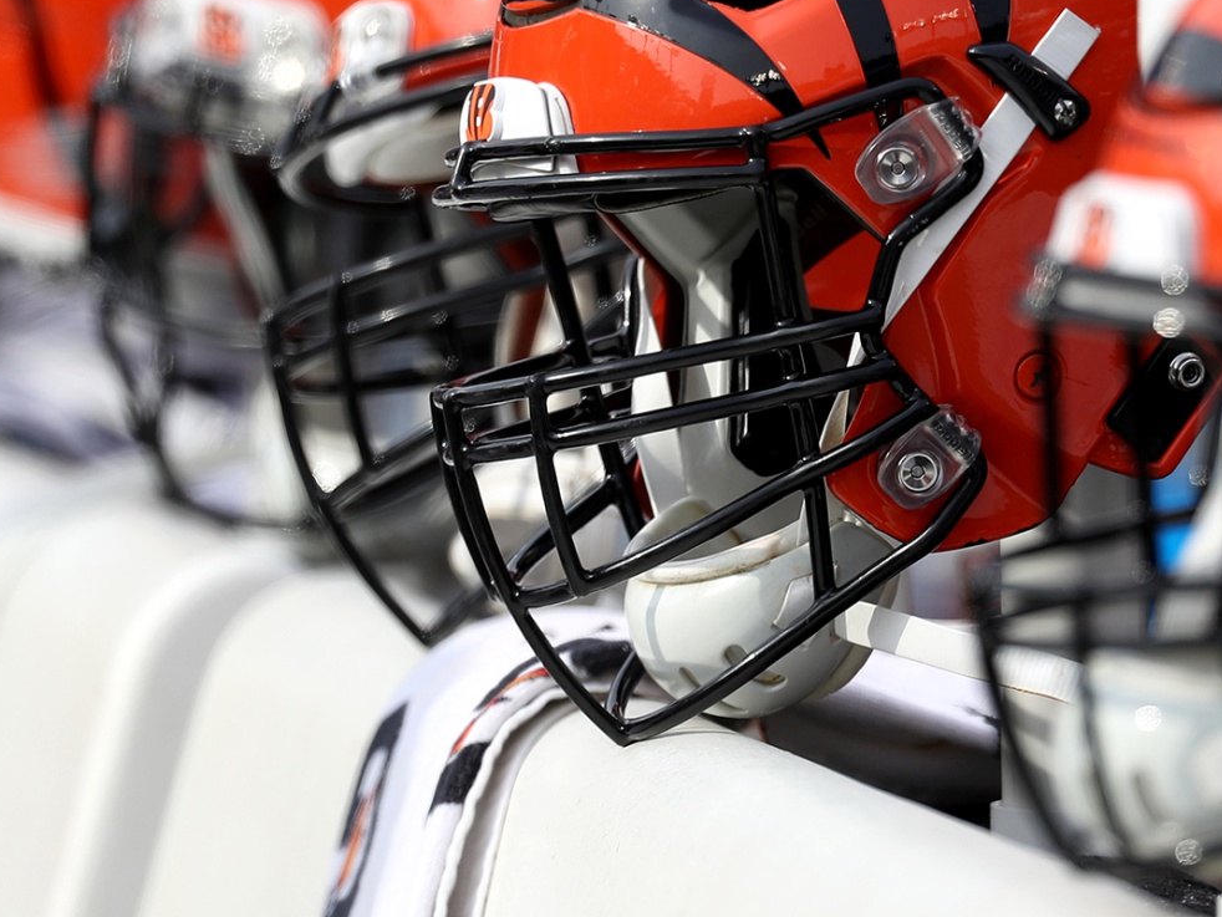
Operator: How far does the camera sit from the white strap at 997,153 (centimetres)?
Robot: 120 cm
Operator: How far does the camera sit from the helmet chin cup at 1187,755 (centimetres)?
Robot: 101 cm
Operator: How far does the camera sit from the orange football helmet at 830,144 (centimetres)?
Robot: 119 cm
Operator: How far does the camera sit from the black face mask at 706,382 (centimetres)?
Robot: 124 cm
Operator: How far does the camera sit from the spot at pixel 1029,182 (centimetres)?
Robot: 120 cm
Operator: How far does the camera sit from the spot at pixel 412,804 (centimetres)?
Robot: 121 cm
